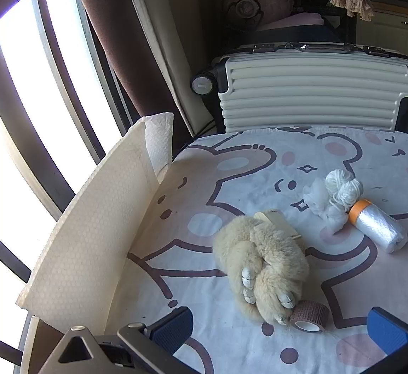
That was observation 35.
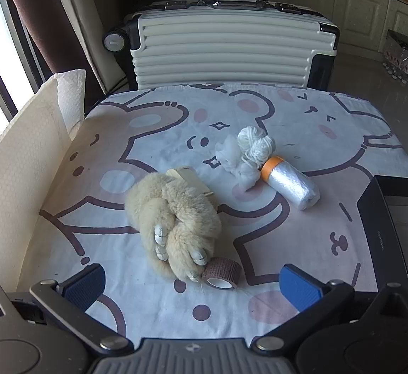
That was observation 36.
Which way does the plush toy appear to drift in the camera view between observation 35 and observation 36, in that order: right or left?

left

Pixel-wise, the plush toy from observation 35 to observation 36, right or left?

left

